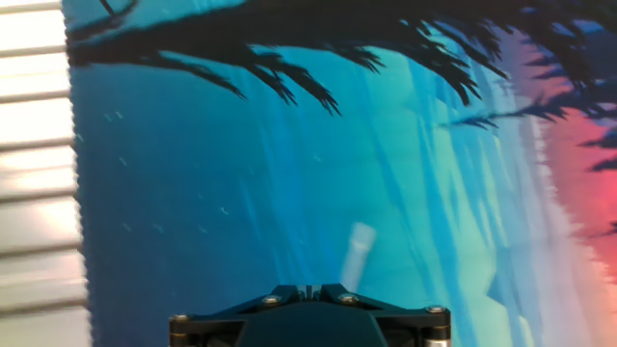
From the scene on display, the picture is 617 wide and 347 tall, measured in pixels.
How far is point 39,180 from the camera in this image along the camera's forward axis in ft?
1.106

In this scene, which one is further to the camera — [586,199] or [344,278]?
[586,199]

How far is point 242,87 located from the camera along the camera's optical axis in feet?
1.186

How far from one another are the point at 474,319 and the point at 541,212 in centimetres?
10.2

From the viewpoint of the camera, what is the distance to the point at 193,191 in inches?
13.40

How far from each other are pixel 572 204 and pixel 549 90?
99mm

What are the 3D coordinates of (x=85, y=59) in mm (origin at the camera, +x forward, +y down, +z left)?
(360, -99, 187)

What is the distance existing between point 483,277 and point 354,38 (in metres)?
0.223

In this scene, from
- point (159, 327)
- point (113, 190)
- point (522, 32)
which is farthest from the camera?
point (522, 32)

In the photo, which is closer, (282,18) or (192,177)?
(192,177)

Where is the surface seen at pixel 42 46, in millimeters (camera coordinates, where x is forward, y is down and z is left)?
(361, -110, 223)

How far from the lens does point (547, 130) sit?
36.6 cm

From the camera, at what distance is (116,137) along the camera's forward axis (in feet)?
1.138

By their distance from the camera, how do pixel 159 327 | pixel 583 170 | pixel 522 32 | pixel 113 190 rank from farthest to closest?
1. pixel 522 32
2. pixel 583 170
3. pixel 113 190
4. pixel 159 327

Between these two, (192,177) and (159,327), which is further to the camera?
(192,177)

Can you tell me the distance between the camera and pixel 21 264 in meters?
0.322

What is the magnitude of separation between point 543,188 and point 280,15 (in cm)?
26.2

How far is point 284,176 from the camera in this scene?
0.347 meters

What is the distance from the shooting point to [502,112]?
36.8 centimetres

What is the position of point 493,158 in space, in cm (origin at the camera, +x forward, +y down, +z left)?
(35.8, -1.7, -14.8)

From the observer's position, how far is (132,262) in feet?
1.070

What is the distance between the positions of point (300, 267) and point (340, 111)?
13.1 centimetres

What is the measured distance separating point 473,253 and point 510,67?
0.541 feet
